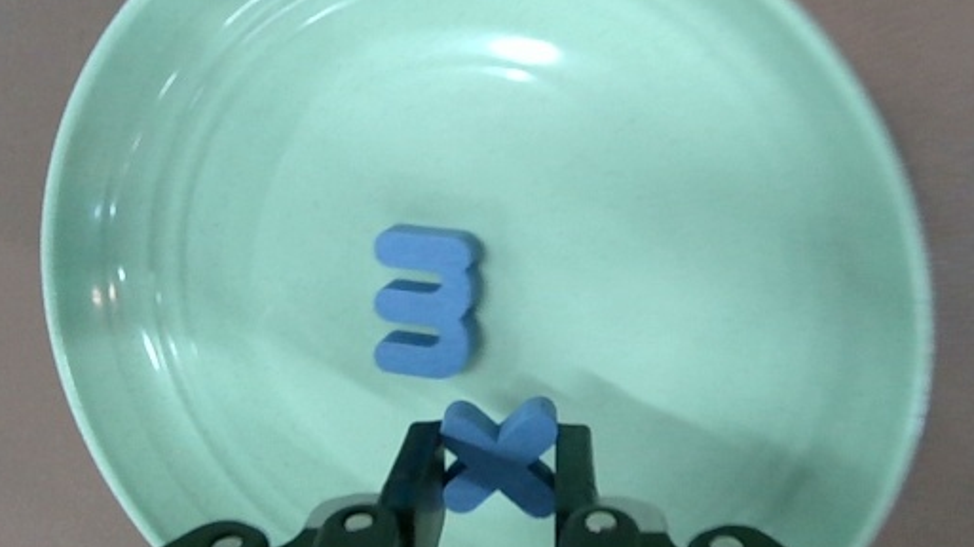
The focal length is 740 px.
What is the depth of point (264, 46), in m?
0.172
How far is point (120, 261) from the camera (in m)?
0.182
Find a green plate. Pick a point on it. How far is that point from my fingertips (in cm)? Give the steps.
Where the fingertips would meet: at (497, 493), depth ~ 16.4 cm
Green plate: at (502, 50), depth ~ 16.7 cm
Forward = object depth - fingertip depth = 16.7 - 16.4 = 0.3 cm
Right of the fingertips ~ 0.1 cm
Down from the fingertips ~ -10.0 cm
Distance = sqrt(forward**2 + right**2 + down**2) = sqrt(0.3**2 + 0.1**2 + (-10.0)**2) = 10.0 cm
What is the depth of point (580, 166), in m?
0.171
